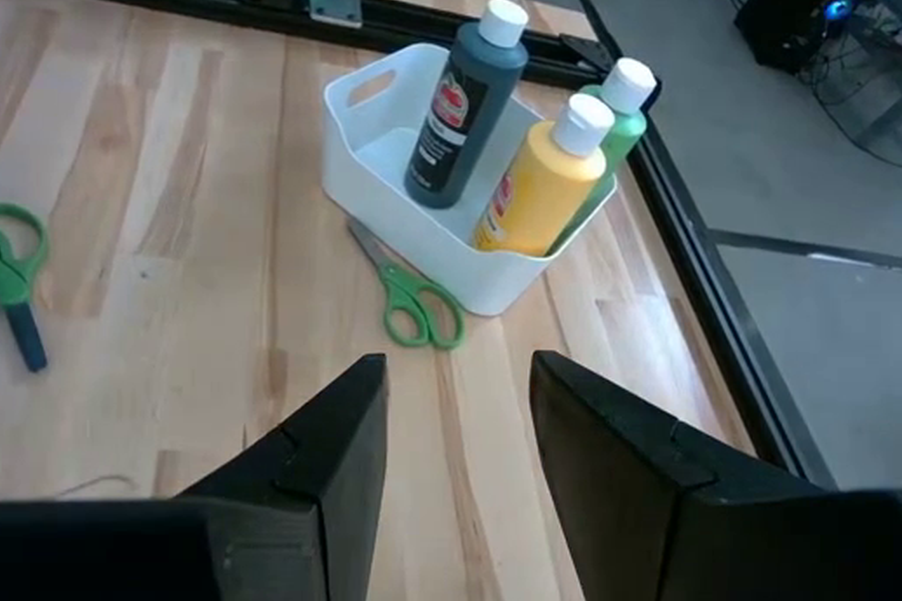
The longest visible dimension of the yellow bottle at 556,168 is four inches.
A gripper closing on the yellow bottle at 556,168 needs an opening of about two inches.
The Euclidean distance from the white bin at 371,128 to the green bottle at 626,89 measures eight inches.
